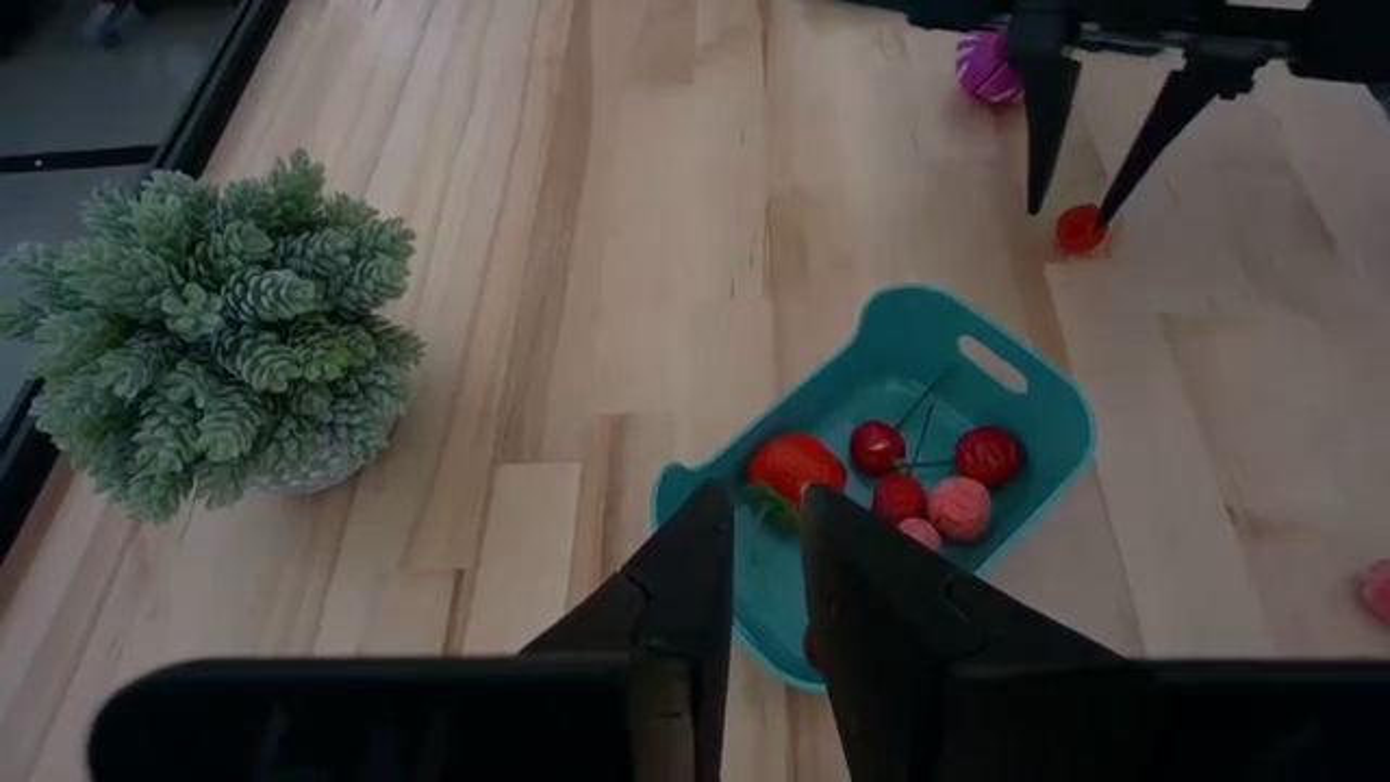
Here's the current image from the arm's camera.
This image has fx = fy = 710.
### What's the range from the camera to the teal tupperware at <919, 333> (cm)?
30.9

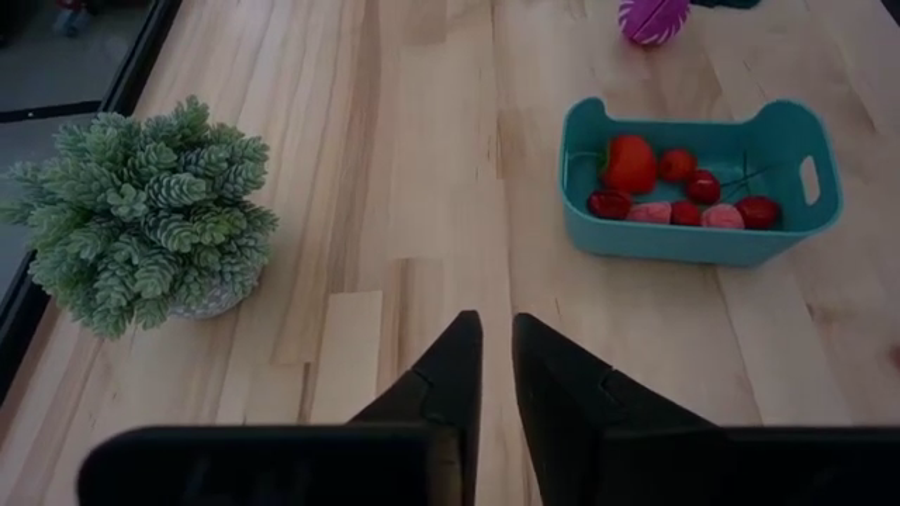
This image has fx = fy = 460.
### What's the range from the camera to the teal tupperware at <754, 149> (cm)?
31.2

